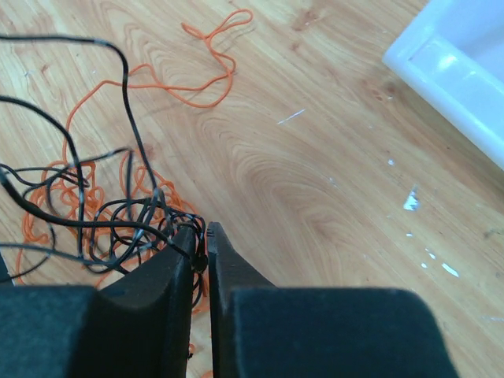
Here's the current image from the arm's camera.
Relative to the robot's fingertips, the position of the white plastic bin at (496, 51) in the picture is higher.
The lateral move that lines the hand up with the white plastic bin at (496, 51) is 203mm right.
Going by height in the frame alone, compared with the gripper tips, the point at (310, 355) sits lower.
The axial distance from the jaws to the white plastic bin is 145mm.
